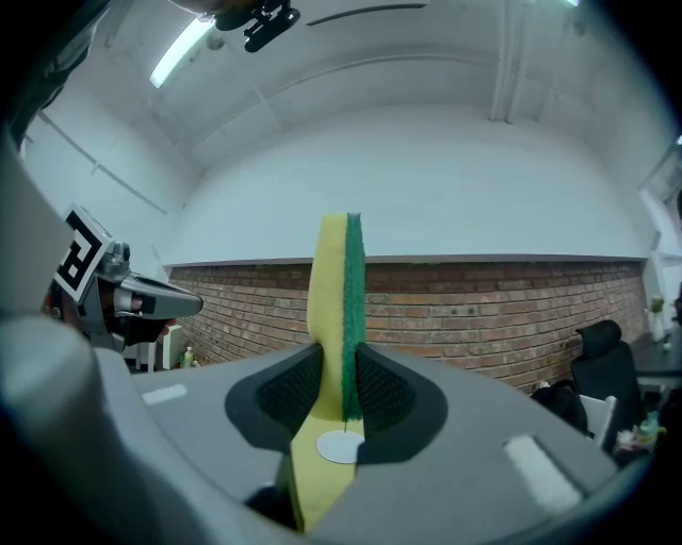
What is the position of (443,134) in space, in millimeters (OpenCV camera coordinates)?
(712, -939, 832)

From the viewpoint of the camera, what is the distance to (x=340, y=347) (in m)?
0.099

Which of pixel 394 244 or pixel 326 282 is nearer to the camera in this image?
pixel 326 282

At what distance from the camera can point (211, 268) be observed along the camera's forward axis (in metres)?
1.236

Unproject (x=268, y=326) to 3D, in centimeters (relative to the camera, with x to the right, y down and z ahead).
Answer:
(-44.1, 34.7, 87.3)

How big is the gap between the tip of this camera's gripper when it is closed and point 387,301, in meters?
0.681

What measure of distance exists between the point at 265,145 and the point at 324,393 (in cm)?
219.1

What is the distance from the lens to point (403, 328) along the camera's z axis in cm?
68.0

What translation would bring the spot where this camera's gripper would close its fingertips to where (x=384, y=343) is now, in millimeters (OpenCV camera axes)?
(194, 290, 574)

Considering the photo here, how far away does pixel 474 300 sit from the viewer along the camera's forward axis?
622 mm

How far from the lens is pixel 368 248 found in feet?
2.327

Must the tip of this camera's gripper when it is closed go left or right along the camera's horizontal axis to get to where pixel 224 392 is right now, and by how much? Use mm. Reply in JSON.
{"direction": "left", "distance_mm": 36}

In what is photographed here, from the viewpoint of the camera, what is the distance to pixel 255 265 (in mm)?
1063

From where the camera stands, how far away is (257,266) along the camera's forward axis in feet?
3.451

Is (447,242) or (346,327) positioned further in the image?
(447,242)

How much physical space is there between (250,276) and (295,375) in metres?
1.151

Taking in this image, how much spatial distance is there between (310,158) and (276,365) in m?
1.371

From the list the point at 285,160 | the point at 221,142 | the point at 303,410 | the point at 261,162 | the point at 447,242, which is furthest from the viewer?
the point at 221,142

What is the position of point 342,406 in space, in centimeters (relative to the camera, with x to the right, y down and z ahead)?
(0.0, 9.4, 8.9)

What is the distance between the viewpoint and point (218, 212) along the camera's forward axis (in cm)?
125.9

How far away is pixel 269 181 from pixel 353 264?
136.9 centimetres

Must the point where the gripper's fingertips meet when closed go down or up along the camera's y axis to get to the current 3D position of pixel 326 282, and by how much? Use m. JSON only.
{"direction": "up", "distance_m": 0.042}

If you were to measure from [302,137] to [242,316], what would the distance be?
5.303 ft

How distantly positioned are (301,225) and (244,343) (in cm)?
82.0

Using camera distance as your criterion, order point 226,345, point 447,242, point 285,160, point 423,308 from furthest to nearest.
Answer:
point 285,160, point 226,345, point 423,308, point 447,242

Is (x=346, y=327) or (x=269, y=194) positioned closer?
(x=346, y=327)

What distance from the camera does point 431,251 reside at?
24.58 inches
